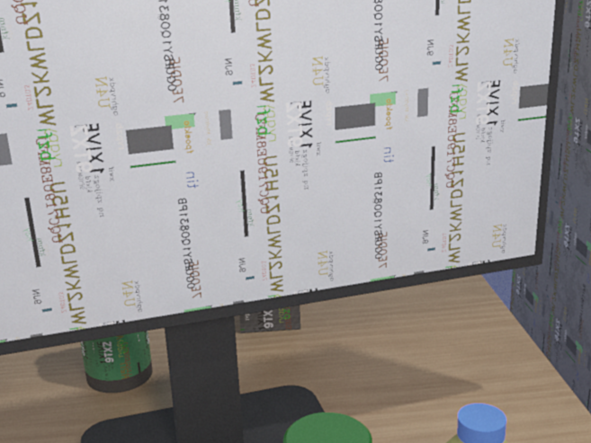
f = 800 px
| the spot at (298, 438) depth estimate | 0.51 meters. |
| the spot at (408, 275) depth from viewpoint | 0.67 meters. |
| the spot at (254, 341) depth value | 0.88 meters. |
| the spot at (579, 397) distance from viewpoint | 1.31 meters. |
